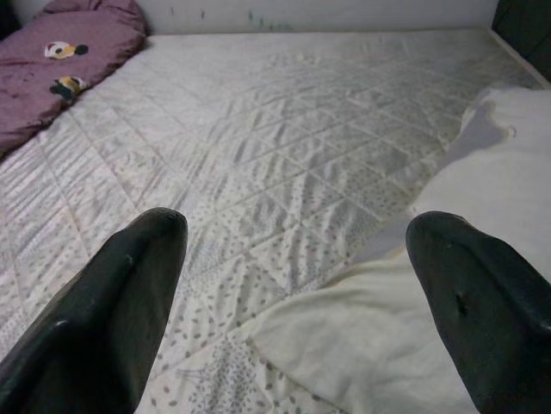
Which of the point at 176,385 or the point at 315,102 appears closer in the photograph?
the point at 176,385

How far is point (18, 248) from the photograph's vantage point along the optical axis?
0.550 m

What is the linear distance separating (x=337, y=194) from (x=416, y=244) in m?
0.504

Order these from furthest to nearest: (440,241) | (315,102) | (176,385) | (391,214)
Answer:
(315,102) → (391,214) → (176,385) → (440,241)

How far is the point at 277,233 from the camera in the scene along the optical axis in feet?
1.770

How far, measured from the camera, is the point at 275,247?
0.519 meters

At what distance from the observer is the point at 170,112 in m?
0.863

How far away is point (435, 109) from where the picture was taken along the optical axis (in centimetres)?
79.5

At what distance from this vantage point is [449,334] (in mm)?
82

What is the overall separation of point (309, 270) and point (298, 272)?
1.6 centimetres

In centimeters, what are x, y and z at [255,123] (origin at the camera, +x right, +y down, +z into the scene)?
(-5.1, -19.1, 79.5)

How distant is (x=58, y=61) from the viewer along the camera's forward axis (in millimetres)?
1117

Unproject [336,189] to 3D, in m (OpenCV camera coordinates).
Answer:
(0.100, -0.033, 0.608)

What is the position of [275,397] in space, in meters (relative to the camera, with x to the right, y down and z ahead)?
(-0.002, 0.197, 0.367)

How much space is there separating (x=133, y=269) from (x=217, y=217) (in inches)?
20.00

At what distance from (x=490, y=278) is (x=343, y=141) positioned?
680 mm

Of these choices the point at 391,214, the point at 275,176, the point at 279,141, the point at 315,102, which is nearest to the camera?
the point at 391,214

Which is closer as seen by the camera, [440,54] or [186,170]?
[186,170]

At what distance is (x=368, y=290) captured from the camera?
32.9cm

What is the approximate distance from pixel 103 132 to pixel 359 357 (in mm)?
758

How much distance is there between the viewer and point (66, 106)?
0.926 m

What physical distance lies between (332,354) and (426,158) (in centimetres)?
46.2

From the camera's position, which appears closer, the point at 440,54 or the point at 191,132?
the point at 191,132
